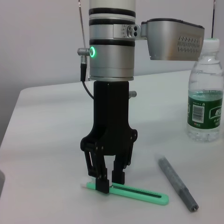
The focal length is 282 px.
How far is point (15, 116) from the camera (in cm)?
65.0
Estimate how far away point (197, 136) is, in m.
0.518
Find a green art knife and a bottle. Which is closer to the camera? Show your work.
Green art knife: at (134, 192), depth ≈ 38.8 cm
Bottle: at (206, 93), depth ≈ 48.0 cm
Comparison: 38.8 < 48.0
Answer: green art knife
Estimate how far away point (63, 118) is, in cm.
63.1
